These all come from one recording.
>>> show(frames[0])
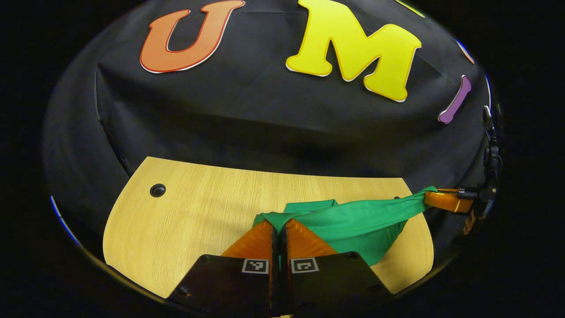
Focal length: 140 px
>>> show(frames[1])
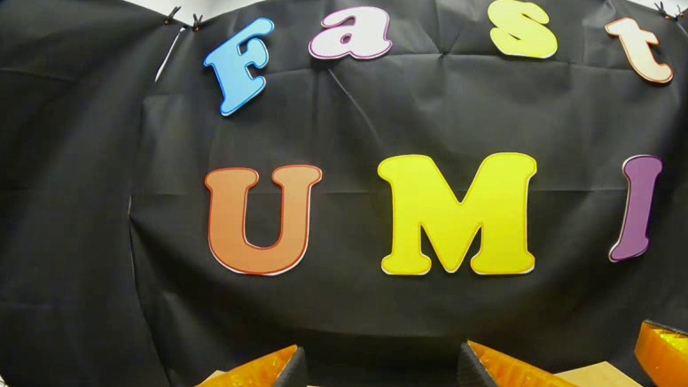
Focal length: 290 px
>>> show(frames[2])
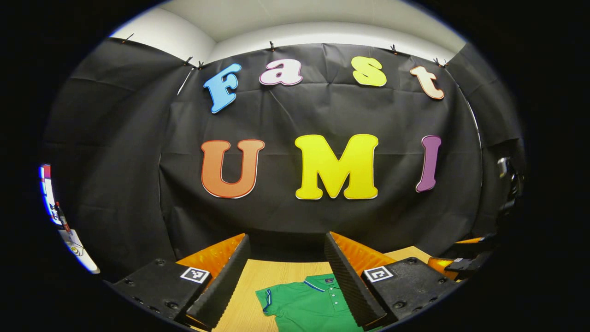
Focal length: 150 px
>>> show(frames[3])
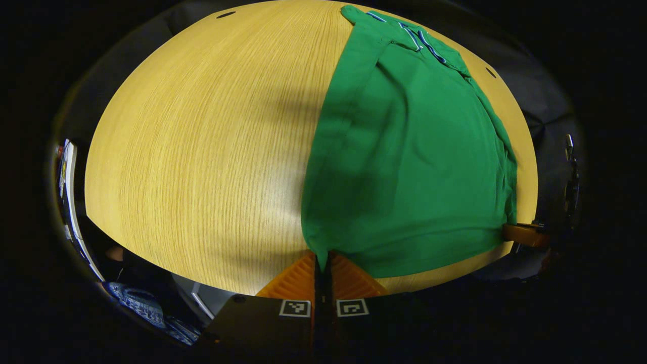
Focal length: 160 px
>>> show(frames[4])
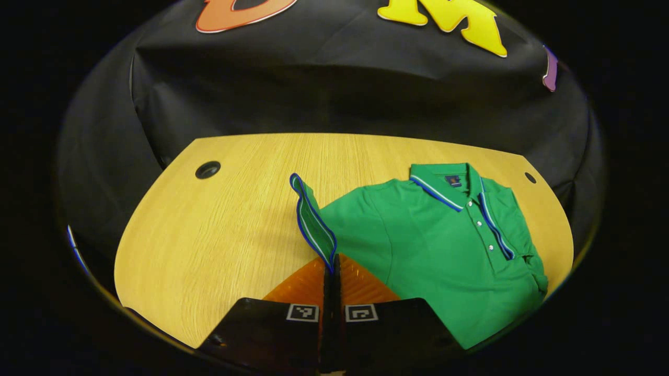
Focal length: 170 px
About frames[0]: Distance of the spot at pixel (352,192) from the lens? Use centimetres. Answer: 40.3
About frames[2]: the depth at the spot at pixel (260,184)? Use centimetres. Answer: 52.9
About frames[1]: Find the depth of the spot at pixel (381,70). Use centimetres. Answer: 47.1
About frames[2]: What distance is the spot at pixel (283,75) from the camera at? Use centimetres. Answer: 55.0
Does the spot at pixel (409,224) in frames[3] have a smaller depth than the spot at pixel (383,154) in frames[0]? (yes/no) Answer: Yes.
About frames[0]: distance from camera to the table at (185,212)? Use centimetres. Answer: 26.7
